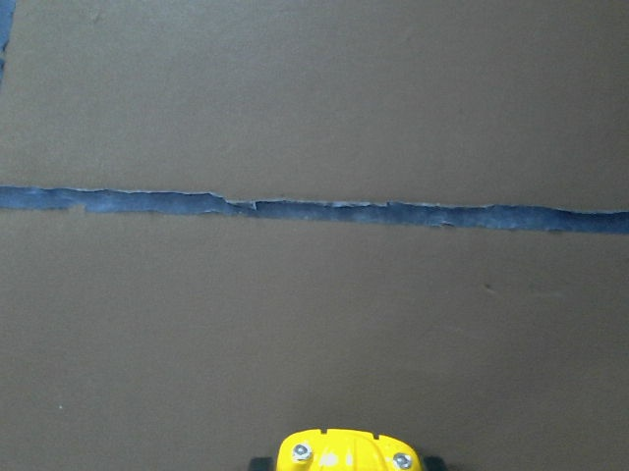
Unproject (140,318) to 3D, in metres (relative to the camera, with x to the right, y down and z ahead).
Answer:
(-0.066, 0.030, 0.173)

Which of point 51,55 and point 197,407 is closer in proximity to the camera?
point 197,407

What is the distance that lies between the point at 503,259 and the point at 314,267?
0.07 metres

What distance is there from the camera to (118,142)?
0.608ft

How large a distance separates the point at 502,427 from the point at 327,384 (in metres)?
0.06

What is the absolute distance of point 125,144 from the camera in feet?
0.61

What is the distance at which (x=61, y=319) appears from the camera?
0.17 metres

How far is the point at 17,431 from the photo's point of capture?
0.547ft

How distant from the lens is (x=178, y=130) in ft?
0.61

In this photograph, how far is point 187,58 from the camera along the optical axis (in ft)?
0.63

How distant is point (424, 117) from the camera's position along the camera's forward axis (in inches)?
7.27

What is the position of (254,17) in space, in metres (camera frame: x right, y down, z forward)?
(-0.026, -0.094, 0.194)

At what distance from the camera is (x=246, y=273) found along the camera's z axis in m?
0.17

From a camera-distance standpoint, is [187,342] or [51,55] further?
[51,55]

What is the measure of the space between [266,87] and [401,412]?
137 millimetres

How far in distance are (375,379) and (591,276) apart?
90mm

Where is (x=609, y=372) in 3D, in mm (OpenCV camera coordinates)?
(108, 49, 166)

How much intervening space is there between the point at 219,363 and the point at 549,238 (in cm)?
13.4

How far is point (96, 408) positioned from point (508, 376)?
5.96 inches

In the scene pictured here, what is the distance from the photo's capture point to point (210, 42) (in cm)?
19.2
